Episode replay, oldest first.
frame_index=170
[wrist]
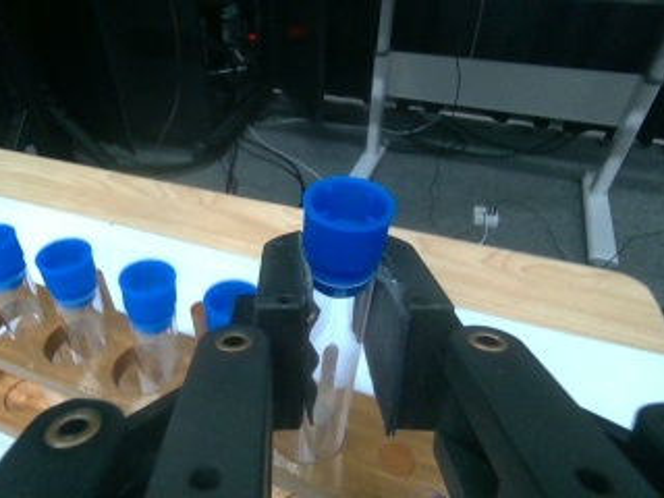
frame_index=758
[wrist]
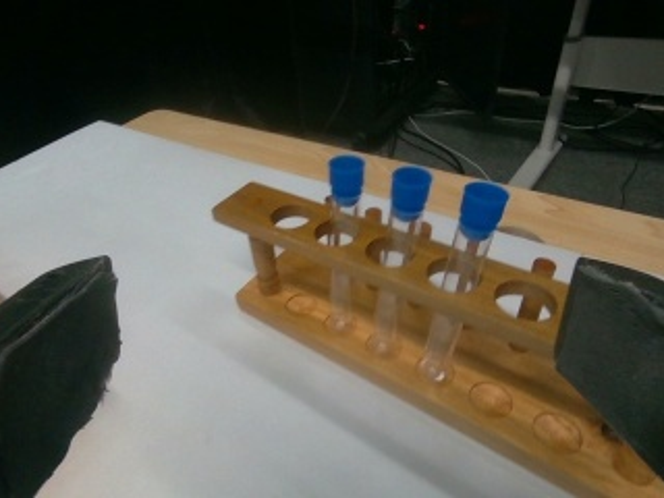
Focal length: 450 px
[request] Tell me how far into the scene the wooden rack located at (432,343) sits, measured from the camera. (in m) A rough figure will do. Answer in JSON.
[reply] {"estimate_m": 0.2}
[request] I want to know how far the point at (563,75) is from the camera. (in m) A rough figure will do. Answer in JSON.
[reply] {"estimate_m": 1.5}
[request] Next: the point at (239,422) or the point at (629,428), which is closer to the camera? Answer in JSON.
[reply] {"estimate": "point at (629,428)"}
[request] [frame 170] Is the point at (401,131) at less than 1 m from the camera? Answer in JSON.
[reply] {"estimate": false}
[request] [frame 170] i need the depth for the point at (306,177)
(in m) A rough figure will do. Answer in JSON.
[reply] {"estimate_m": 1.6}
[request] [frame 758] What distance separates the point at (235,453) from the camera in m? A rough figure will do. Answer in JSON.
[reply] {"estimate_m": 0.2}
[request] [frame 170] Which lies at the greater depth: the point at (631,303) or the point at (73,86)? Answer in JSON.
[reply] {"estimate": "point at (73,86)"}
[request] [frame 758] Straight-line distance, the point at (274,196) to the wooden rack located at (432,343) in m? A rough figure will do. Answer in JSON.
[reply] {"estimate_m": 0.1}
